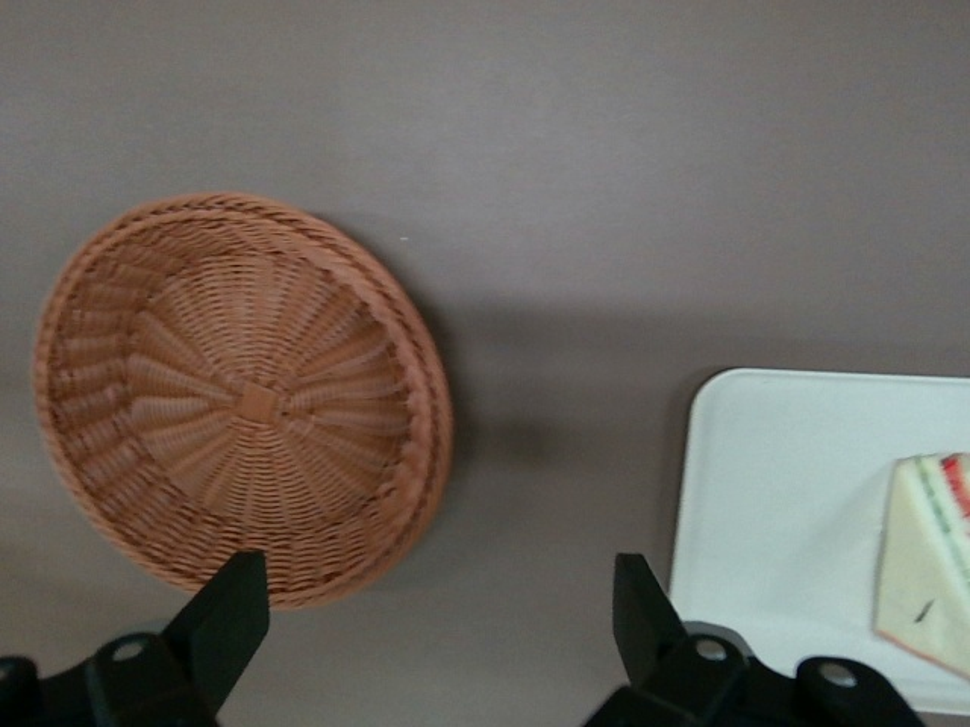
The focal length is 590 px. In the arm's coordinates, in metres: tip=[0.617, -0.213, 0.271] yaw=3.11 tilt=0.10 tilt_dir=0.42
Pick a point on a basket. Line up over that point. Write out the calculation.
Basket: at (240, 386)
Going straight down, the gripper lands at: (504, 366)
Gap right in the picture ≈ -0.195 m
Gap up in the picture ≈ -0.014 m
Picture right, in the arm's axes = (cos(yaw), sin(yaw)) = (cos(3.11), sin(3.11)) = (-1.000, 0.032)
Picture up, in the arm's axes = (-sin(yaw), cos(yaw)) = (-0.032, -1.000)
Move = gap right × picture right + gap up × picture up = -0.195 × (-1.000, 0.032) + (-0.014) × (-0.032, -1.000) = (0.195, 0.008) m
New position = tip + move = (0.617, -0.213) + (0.195, 0.008) = (0.812, -0.205) m
Distance to move = √(0.195² + 0.008²) = 0.195 m
Lined up already (within 0.02 m)? 0.195 ≥ 0.02, so no
